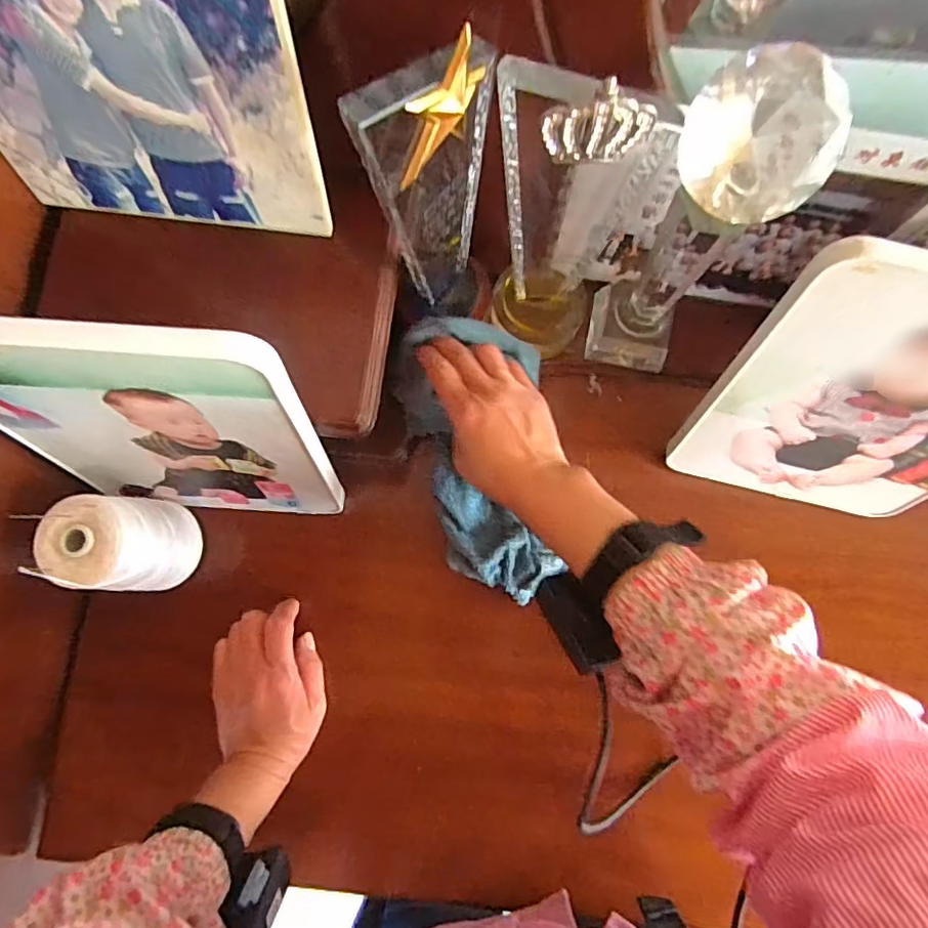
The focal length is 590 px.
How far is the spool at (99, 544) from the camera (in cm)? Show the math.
Endpoints: (32, 541), (203, 551)
True size: about 12.8 cm
Apparent size = sqrt((203 - 32)^2 + (551 - 541)^2) = 171 px
Distance from the camera = focal length * true size / apparent size = 590 * 12.8 / 171 = 44.2 cm
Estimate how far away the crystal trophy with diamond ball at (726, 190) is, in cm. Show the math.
Endpoints: (837, 70), (585, 358)
True size: about 26.3 cm
Apparent size = sqrt((837 - 585)^2 + (358 - 70)^2) = 383 px
Distance from the camera = focal length * true size / apparent size = 590 * 26.3 / 383 = 40.5 cm
